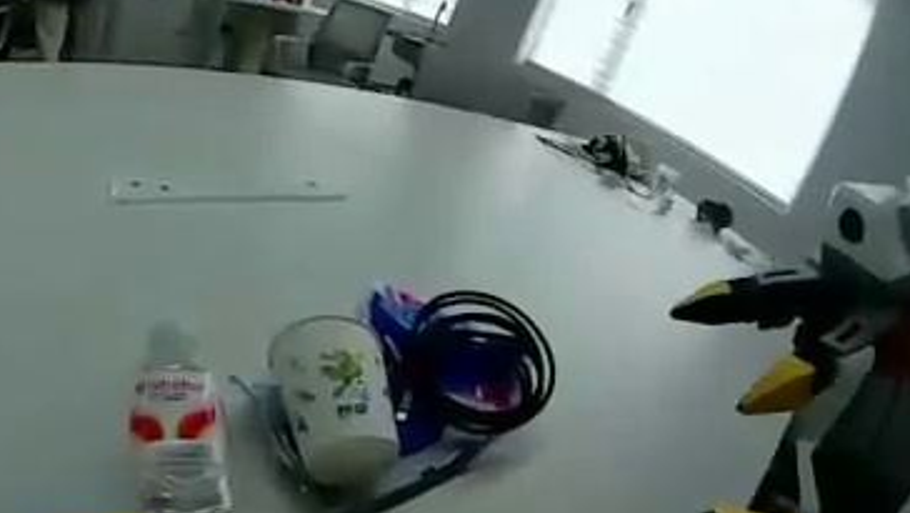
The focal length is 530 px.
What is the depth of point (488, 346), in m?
0.392
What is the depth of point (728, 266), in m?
1.176
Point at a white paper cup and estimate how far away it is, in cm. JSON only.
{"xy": [328, 369], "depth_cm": 27.8}
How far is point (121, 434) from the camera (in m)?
0.261
